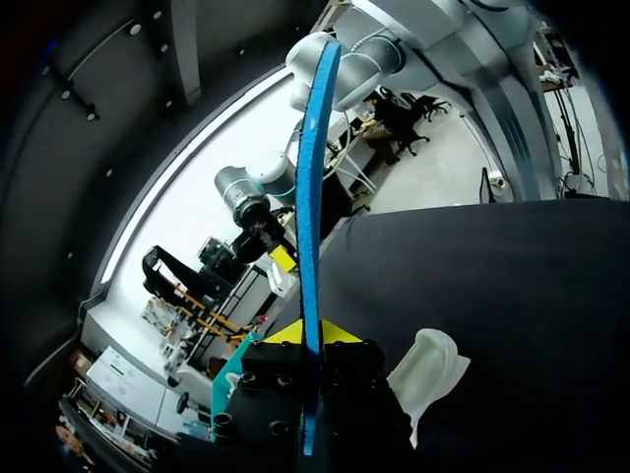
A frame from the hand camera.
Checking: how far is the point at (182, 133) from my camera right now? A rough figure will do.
90 inches, roughly.
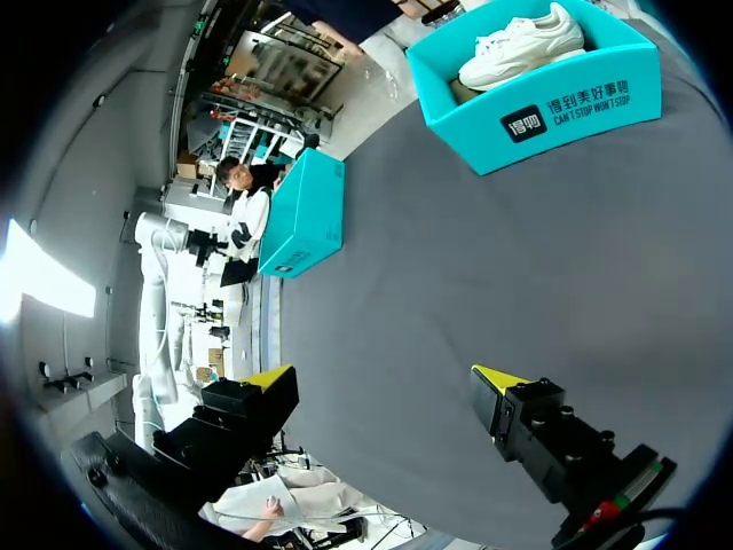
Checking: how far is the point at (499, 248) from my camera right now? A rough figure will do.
12 inches, roughly.
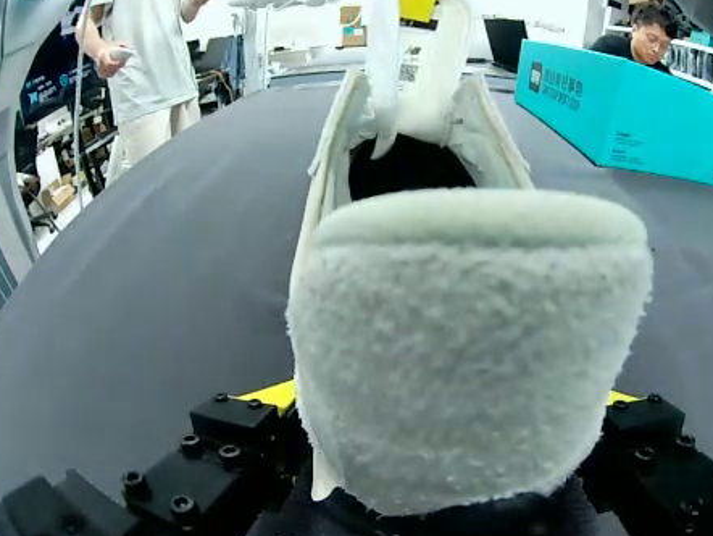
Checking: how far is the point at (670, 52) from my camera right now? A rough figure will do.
69 inches, roughly.
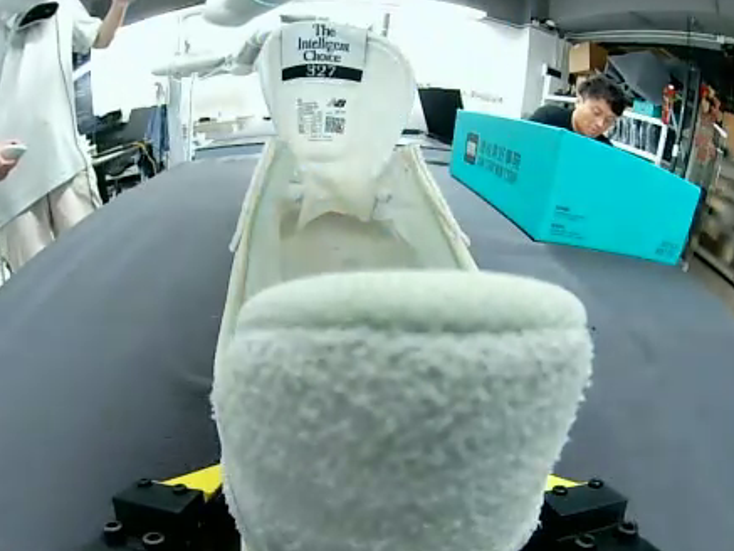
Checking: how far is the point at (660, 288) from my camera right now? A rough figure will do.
13 inches, roughly.
